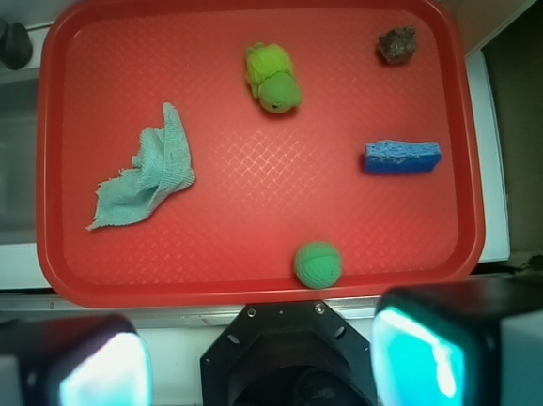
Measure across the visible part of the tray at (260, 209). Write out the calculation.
Real size ≈ 41.3 cm
Edge pixels: (38, 150), (476, 150)
Size in the image = 476 - 38 = 438 px
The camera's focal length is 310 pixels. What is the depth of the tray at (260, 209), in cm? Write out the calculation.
Distance = focal length · real size / size in the image = 310 · 41.3 / 438 = 29.2 cm
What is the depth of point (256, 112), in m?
0.296
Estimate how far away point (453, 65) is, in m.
0.293
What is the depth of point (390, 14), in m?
0.304
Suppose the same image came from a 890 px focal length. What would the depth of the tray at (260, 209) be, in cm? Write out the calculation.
Distance = focal length · real size / size in the image = 890 · 41.3 / 438 = 83.9 cm
